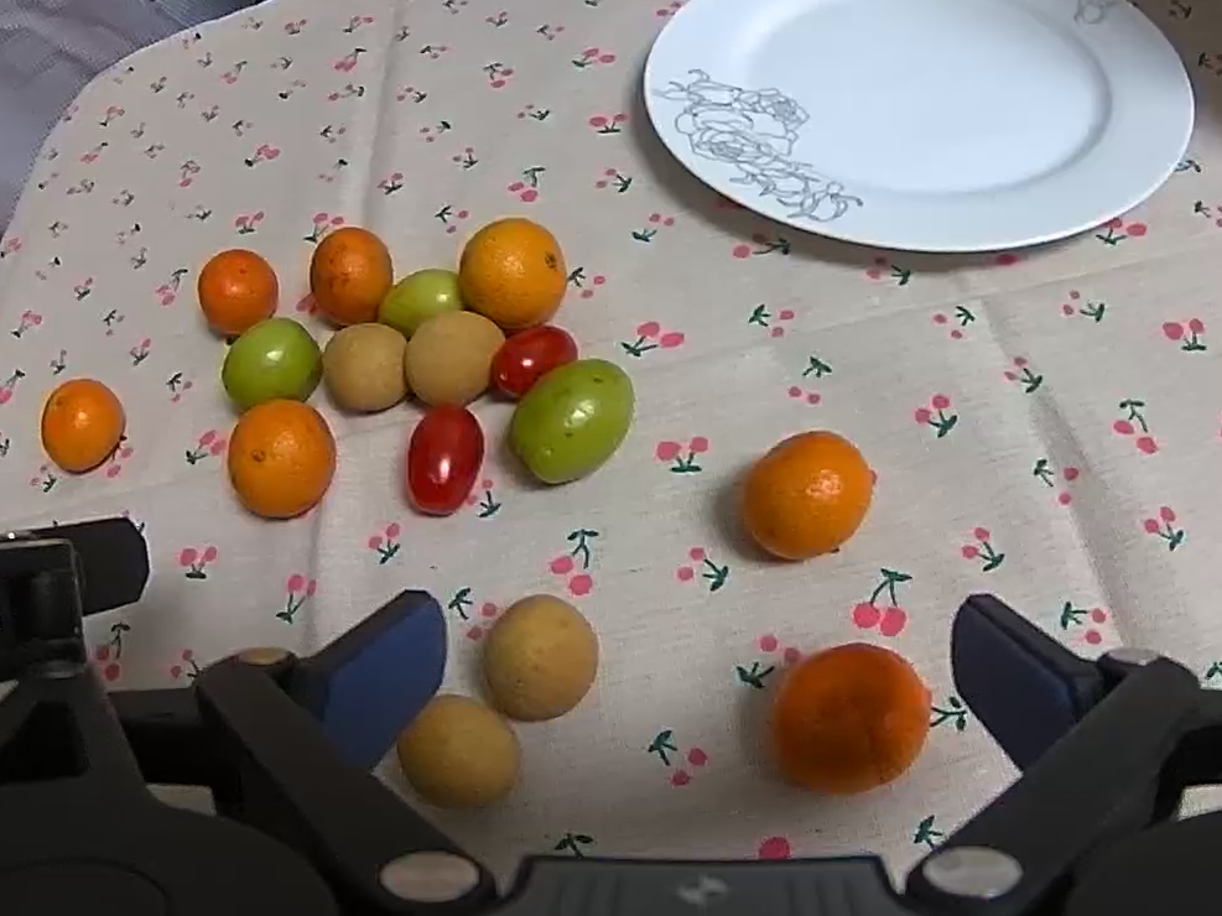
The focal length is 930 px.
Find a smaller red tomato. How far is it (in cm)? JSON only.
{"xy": [529, 353], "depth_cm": 25.4}
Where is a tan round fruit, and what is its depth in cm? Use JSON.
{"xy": [542, 643], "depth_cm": 19.5}
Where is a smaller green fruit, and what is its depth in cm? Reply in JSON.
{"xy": [426, 291], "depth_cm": 27.2}
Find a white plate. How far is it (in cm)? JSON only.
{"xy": [894, 90], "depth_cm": 32.6}
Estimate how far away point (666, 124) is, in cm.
31.2
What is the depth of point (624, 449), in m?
0.25
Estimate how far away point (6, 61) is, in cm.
54.6
